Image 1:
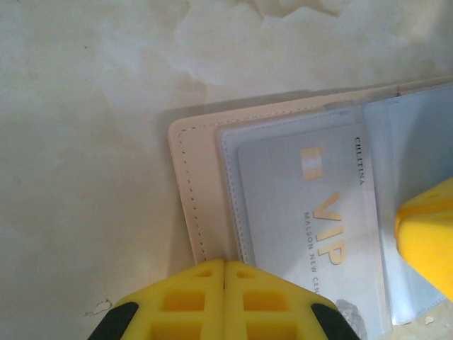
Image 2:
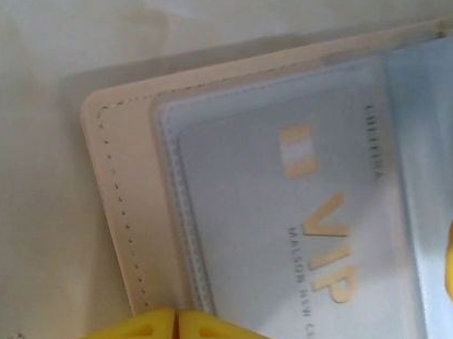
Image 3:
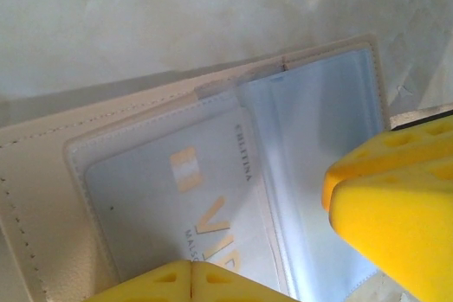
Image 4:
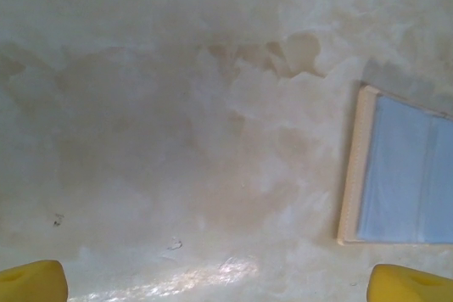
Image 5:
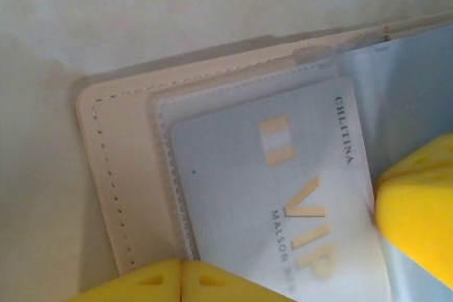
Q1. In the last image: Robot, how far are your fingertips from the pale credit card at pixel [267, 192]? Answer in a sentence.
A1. It measures 0.030 m.

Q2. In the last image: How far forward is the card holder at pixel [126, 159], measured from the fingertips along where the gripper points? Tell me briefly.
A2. Estimated 0.009 m.

